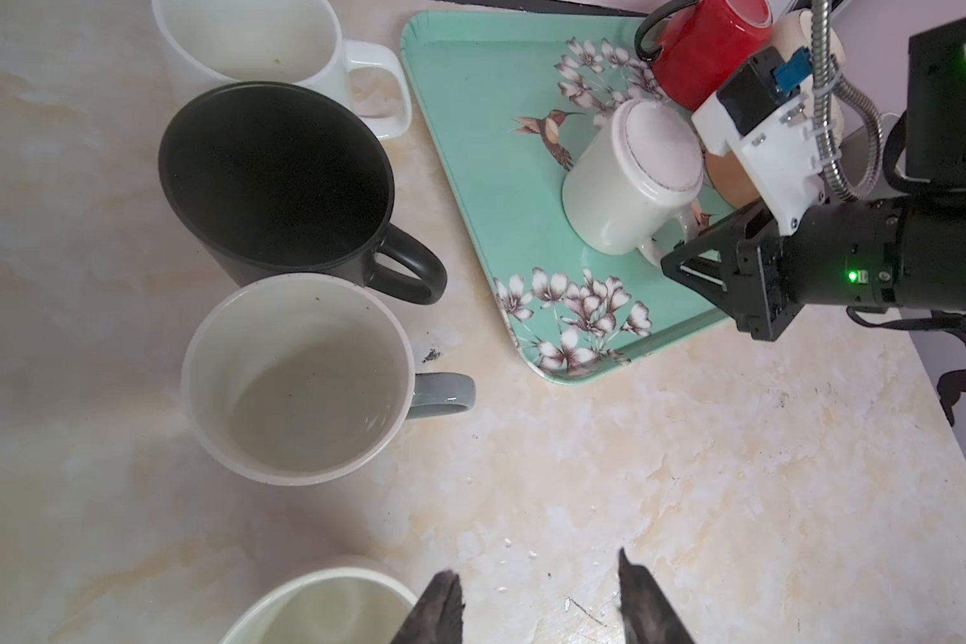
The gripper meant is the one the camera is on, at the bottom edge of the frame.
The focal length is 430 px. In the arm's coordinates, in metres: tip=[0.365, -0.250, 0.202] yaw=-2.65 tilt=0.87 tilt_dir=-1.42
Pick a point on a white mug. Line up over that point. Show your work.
White mug: at (234, 33)
Going straight down, the gripper lands at: (420, 546)
Error right in the picture ≈ -0.125 m
Error up in the picture ≈ 0.241 m
Picture right, in the arm's axes = (cos(yaw), sin(yaw)) = (cos(-2.65), sin(-2.65)) = (-0.882, -0.472)
Picture up, in the arm's axes = (-sin(yaw), cos(yaw)) = (0.472, -0.882)
Move = error right × picture right + error up × picture up = -0.125 × (-0.882, -0.472) + 0.241 × (0.472, -0.882) = (0.224, -0.154) m
Target = tip + move = (0.365, -0.250) + (0.224, -0.154) = (0.589, -0.404) m
Distance to move = √(0.224² + (-0.154)²) = 0.272 m
Lined up already (within 0.02 m)? 0.272 ≥ 0.02, so no
